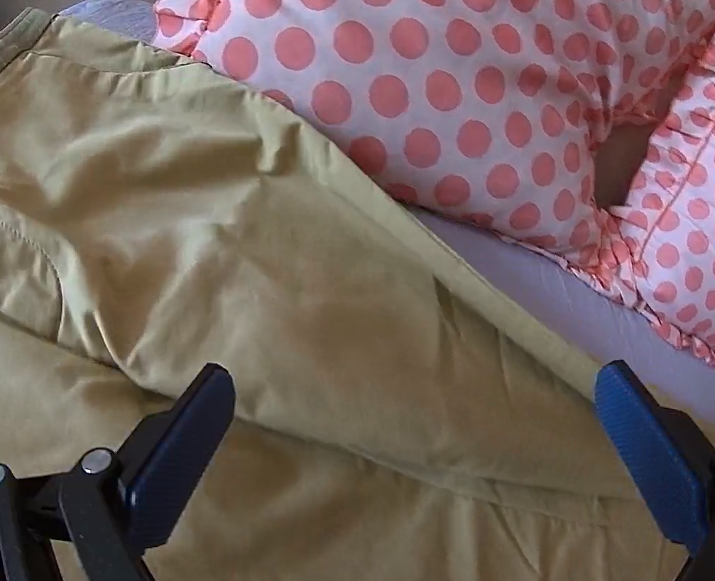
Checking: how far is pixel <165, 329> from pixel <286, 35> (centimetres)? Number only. 20.4
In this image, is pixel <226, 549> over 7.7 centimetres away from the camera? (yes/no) Yes
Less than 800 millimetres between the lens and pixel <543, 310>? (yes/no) Yes
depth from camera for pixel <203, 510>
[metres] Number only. 0.142
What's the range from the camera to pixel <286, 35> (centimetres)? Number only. 25.3
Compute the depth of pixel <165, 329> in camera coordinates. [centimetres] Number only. 17.0
